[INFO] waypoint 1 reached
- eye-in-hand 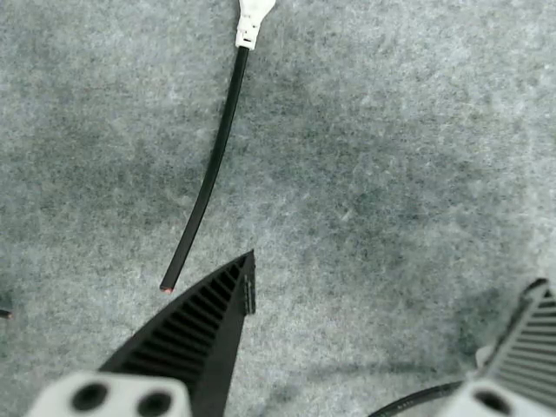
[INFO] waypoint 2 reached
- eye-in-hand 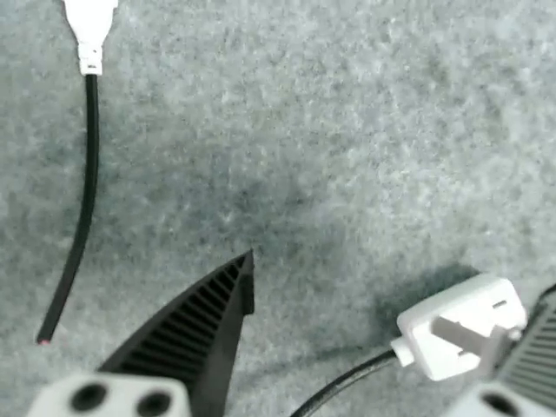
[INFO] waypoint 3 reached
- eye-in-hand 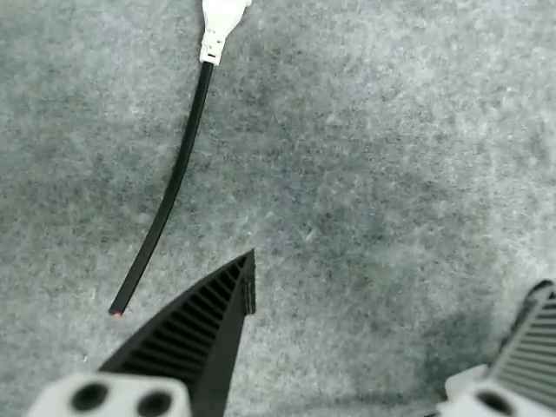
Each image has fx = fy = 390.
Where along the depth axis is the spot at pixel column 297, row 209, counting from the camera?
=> Approximately 0.188 m
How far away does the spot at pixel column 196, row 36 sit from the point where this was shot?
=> Approximately 0.196 m
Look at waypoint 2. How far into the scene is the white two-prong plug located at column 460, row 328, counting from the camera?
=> Approximately 0.165 m
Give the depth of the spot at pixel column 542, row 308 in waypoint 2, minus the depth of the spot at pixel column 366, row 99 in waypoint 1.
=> -0.096 m
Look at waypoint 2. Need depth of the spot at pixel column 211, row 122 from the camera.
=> Approximately 0.189 m
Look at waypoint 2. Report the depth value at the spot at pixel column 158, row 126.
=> Approximately 0.190 m
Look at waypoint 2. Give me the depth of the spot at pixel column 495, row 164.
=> Approximately 0.182 m
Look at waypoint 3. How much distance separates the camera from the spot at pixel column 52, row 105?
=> Approximately 0.195 m
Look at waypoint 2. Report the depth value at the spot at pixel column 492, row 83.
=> Approximately 0.183 m
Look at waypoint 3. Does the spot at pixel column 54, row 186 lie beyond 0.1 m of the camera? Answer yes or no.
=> Yes
